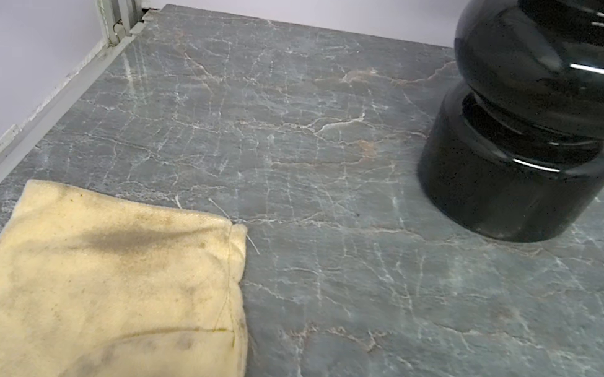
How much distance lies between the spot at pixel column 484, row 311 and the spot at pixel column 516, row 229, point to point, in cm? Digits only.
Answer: 5.2
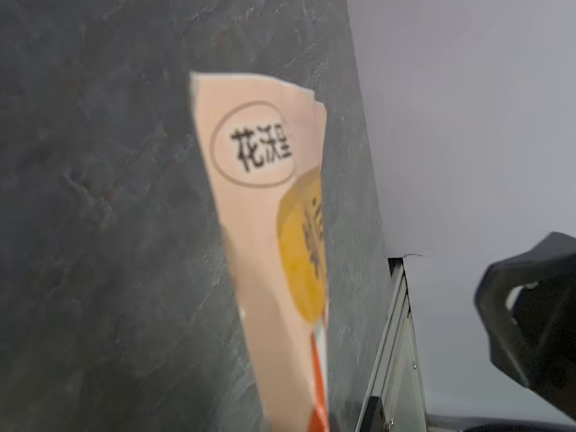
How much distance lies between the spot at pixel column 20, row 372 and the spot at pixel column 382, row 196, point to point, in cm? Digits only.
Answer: 50.1
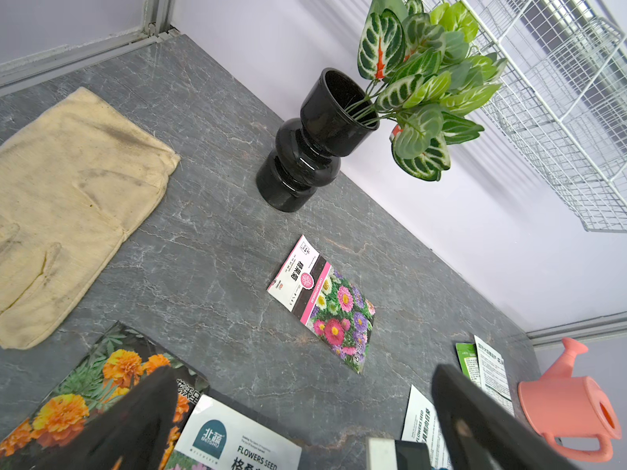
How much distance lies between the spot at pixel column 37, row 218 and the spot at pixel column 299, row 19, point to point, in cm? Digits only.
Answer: 47.3
